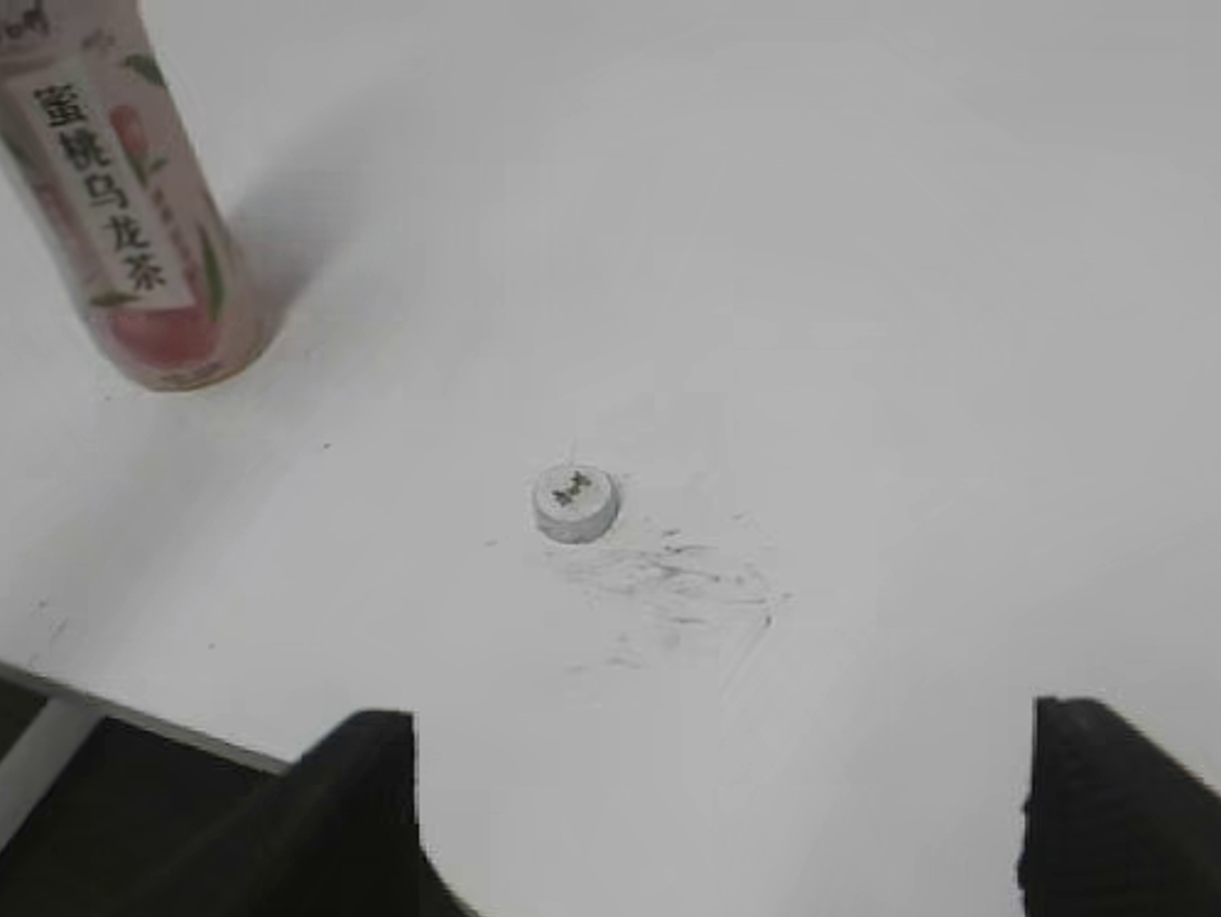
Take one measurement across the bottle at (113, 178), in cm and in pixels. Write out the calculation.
Actual size: about 5.5 cm
Edge pixels: (32, 213), (190, 146)
Size in pixels = sqrt((190 - 32)^2 + (213 - 146)^2) = 172 px
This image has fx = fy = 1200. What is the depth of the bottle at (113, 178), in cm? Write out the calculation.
Distance = focal length * actual size / size in pixels = 1200 * 5.5 / 172 = 38.4 cm
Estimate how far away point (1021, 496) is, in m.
0.43
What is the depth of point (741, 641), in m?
0.40
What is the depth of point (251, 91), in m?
0.58
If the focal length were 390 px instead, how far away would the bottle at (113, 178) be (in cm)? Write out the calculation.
Distance = focal length * actual size / size in pixels = 390 * 5.5 / 172 = 12.5 cm
